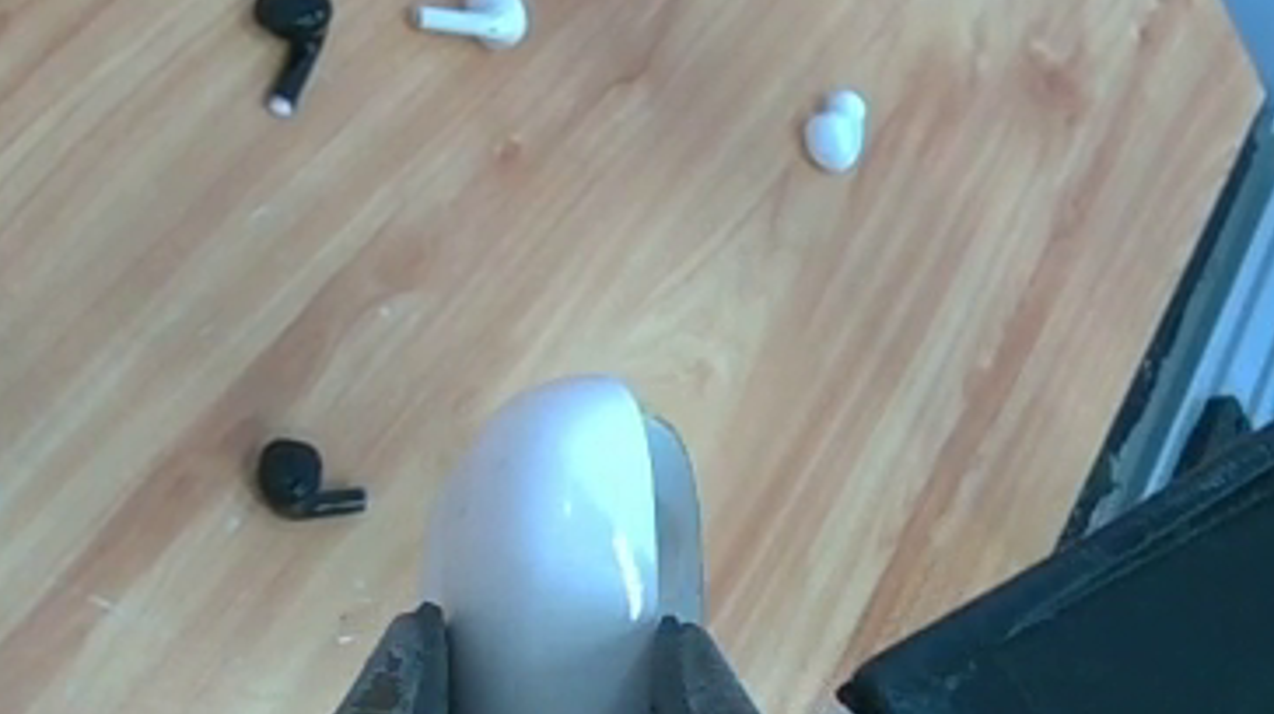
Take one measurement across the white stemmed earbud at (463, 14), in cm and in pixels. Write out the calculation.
Physical size: about 3.0 cm
Opposite edges: (414, 14), (526, 14)
Size in pixels = 526 - 414 = 112 px
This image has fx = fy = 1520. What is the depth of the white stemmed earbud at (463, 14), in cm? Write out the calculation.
Depth = focal length * physical size / size in pixels = 1520 * 3.0 / 112 = 40.7 cm
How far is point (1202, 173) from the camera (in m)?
0.687
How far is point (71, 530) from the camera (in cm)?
32.4
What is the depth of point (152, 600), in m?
0.335
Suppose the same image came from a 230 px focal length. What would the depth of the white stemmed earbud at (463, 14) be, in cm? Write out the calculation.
Depth = focal length * physical size / size in pixels = 230 * 3.0 / 112 = 6.2 cm
